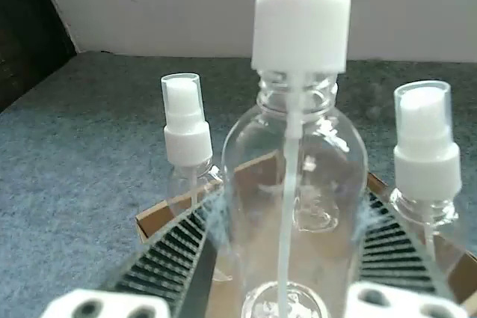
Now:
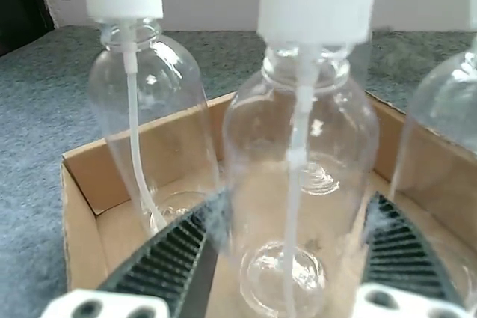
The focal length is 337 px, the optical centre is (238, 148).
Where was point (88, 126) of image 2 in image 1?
[132, 166]
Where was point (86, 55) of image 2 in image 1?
[113, 87]
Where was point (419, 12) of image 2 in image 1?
[405, 39]
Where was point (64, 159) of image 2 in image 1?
[137, 220]
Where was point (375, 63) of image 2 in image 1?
[366, 100]
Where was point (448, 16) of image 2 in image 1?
[431, 42]
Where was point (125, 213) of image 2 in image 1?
hidden
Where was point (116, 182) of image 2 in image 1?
hidden
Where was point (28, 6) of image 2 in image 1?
[50, 35]
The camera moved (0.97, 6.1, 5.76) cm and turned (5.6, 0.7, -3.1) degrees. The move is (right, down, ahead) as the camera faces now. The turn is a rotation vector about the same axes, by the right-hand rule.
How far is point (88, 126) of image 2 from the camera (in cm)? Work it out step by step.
Match in image 1: (132, 166)
Lens distortion: small
Corrected for the turn = (132, 166) rotated by (-5.6, -0.7, 3.1) degrees = (125, 193)
Shift in y = 193 - 126 = 67 px
Pixels from centre = 193 - 148 = 45 px
Depth = (focal length * move down - pixels from centre * move ahead) / shift = (337 * 6.1 - 45 * 5.76) / 67 = (2055.7 - 259.2) / 67 = 1796.5 / 67 = 26.8 cm
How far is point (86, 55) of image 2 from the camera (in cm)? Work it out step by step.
Match in image 1: (113, 87)
Lens distortion: small
Corrected for the turn = (113, 87) rotated by (-5.6, -0.7, 3.1) degrees = (113, 114)
Shift in y = 114 - 55 = 59 px
Pixels from centre = 114 - 148 = -34 px
Depth = (focal length * move down - pixels from centre * move ahead) / shift = (337 * 6.1 - (-34) * 5.76) / 59 = (2055.7 - (-195.84)) / 59 = 2251.54 / 59 = 38.2 cm
